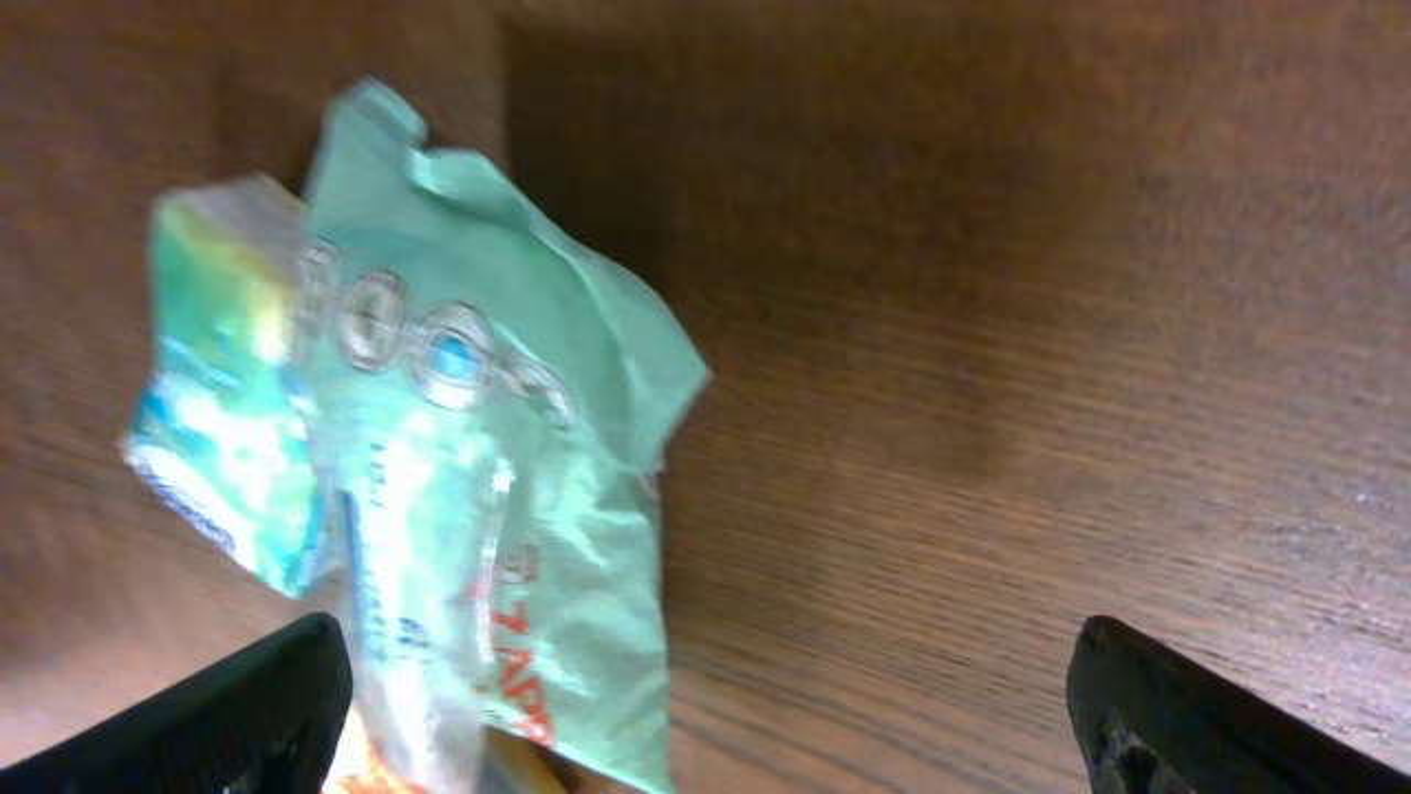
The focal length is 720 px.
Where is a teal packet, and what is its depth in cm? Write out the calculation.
Position in the image: (217, 431)
Edge pixels: (200, 188), (232, 557)
Size in the image = √((232 − 200)² + (557 − 188)²) = 370 px
Real size ≈ 7.6 cm
Depth = focal length × real size ÷ size in the image = 720 × 7.6 ÷ 370 = 14.8 cm
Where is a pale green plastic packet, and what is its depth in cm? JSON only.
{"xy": [508, 371], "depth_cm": 9.2}
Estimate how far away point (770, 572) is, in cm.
14.1
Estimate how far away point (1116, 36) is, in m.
0.094
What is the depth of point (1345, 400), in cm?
9.7
